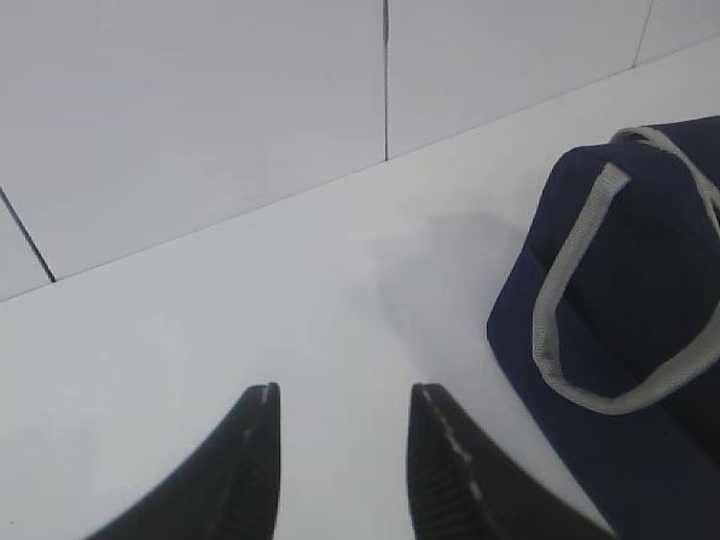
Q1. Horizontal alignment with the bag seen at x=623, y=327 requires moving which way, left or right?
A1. Right

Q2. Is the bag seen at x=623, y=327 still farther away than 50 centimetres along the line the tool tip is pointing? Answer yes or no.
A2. No

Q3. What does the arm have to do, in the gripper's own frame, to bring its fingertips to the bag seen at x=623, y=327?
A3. Right: 16.5 centimetres; down: 8.0 centimetres; forward: 21.5 centimetres

